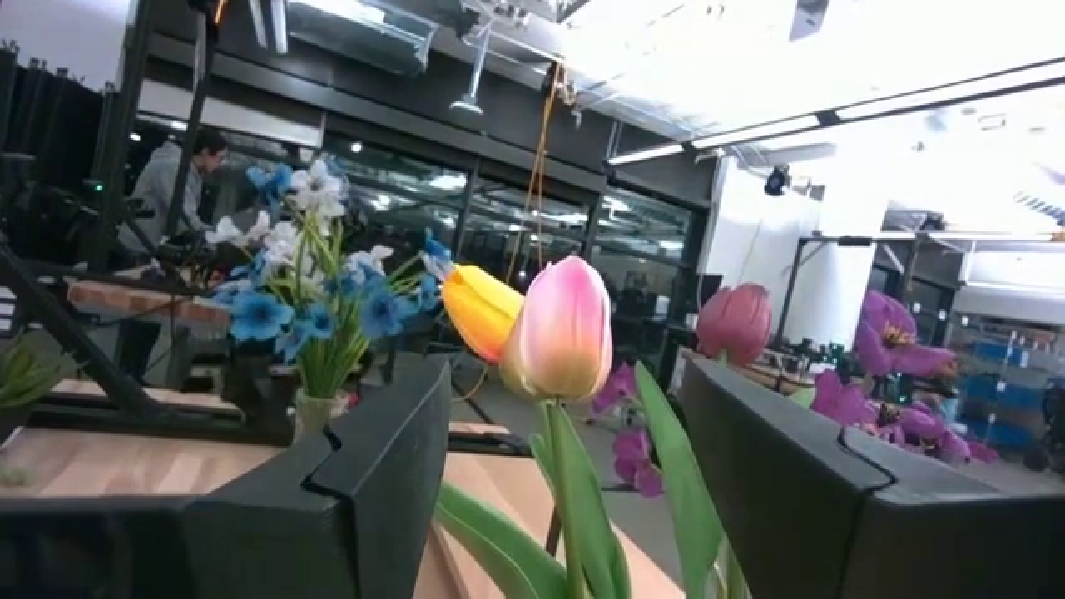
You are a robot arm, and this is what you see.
Prompt: How do the orange-yellow tulip located at (x=483, y=301) and the vase located at (x=320, y=406) compare, which is closer to the camera?
Response: The orange-yellow tulip, it seems.

Prompt: Please work out how wide the pink tulip located at (x=556, y=358) is. Roughly is fine.
Response: Just about 31 millimetres.

Prompt: Need depth of the pink tulip located at (x=556, y=358) from the camera. Roughly is fine.
Response: It's roughly 167 millimetres from the lens.

